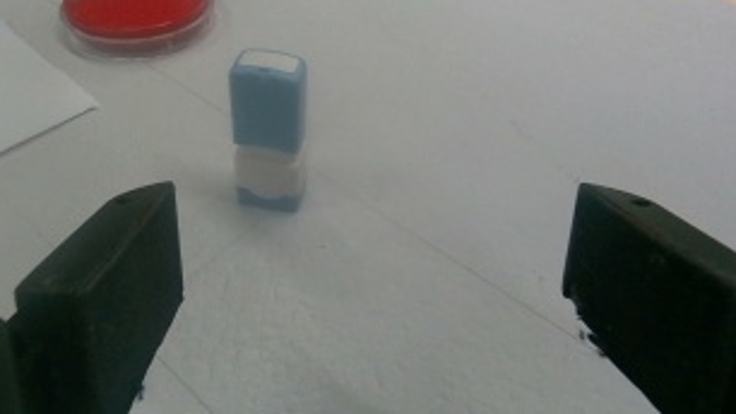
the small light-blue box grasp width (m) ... 0.023
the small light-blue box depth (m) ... 0.160
